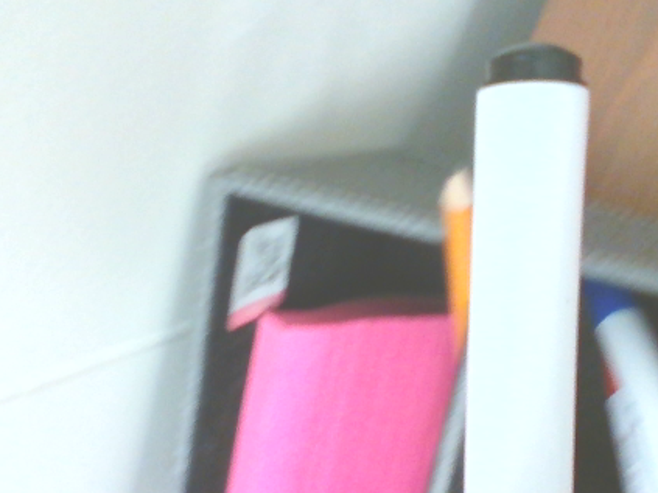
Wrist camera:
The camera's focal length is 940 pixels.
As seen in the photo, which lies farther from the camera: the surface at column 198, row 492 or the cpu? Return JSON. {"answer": null}
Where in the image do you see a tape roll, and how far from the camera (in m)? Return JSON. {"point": null, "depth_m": null}
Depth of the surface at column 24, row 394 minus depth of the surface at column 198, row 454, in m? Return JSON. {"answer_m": -0.044}
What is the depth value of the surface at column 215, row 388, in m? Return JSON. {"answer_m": 0.274}
